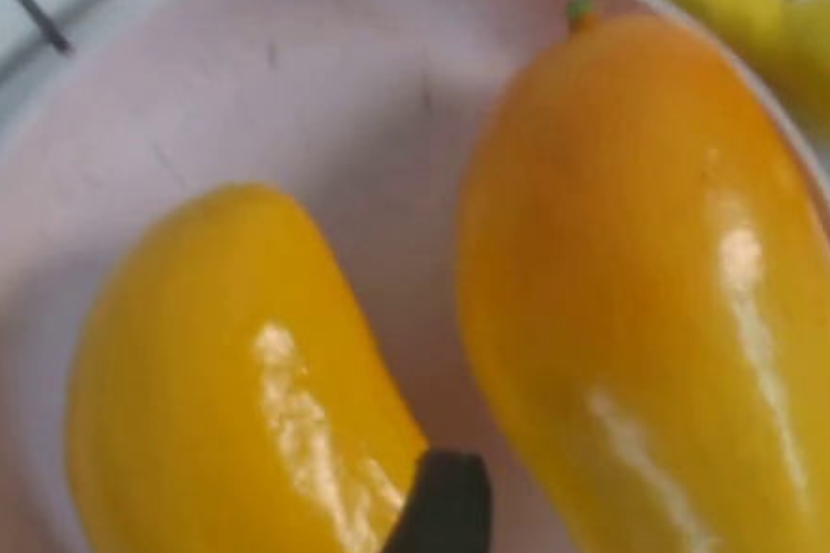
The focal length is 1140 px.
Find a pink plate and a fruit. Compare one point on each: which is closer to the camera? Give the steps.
Pink plate: at (332, 72), depth ≈ 23.3 cm
Fruit: at (246, 444), depth ≈ 18.6 cm
Comparison: 18.6 < 23.3
Closer to the camera: fruit
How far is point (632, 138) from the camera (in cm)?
18.4
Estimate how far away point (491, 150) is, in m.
0.203
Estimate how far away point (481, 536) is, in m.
0.091
